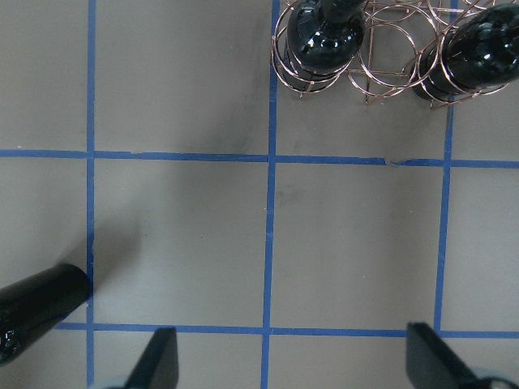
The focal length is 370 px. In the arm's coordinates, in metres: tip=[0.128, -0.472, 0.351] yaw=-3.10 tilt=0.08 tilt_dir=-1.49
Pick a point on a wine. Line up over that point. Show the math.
Wine: at (325, 28)
Spot straight below the gripper: (272, 234)
Error right in the image ≈ 0.043 m
Error up in the image ≈ 0.195 m
Image right, in the arm's axes = (cos(yaw), sin(yaw)) = (cos(-3.10), sin(-3.10)) = (-0.999, -0.042)
Image up, in the arm's axes = (-sin(yaw), cos(yaw)) = (0.042, -0.999)
Move = error right × image right + error up × image up = 0.043 × (-0.999, -0.042) + 0.195 × (0.042, -0.999) = (-0.035, -0.197) m
Target = tip + move = (0.128, -0.472) + (-0.035, -0.197) = (0.093, -0.669) m
Length of the move = √((-0.035)² + (-0.197)²) = 0.200 m
Lined up already (within 0.02 m)? 0.200 ≥ 0.02, so no
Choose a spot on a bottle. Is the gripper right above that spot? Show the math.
Bottle: at (480, 53)
Spot straight below the gripper: (272, 234)
Error right in the image ≈ 0.189 m
Error up in the image ≈ 0.183 m
Image right, in the arm's axes = (cos(yaw), sin(yaw)) = (cos(-3.10), sin(-3.10)) = (-0.999, -0.042)
Image up, in the arm's axes = (-sin(yaw), cos(yaw)) = (0.042, -0.999)
Move = error right × image right + error up × image up = 0.189 × (-0.999, -0.042) + 0.183 × (0.042, -0.999) = (-0.181, -0.191) m
Target = tip + move = (0.128, -0.472) + (-0.181, -0.191) = (-0.053, -0.663) m
Length of the move = √((-0.181)² + (-0.191)²) = 0.263 m
Lined up (within 0.02 m)? 0.263 ≥ 0.02, so no
